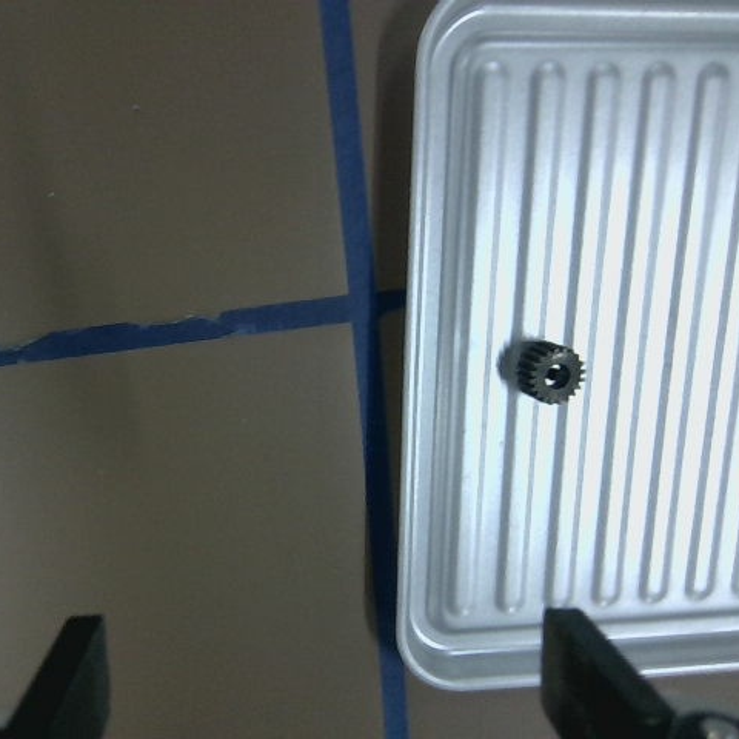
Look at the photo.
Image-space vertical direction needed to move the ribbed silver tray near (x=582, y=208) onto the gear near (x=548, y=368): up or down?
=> down
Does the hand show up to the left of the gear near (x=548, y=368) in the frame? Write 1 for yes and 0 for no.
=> 1
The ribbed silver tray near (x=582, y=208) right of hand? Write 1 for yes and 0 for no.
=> 1
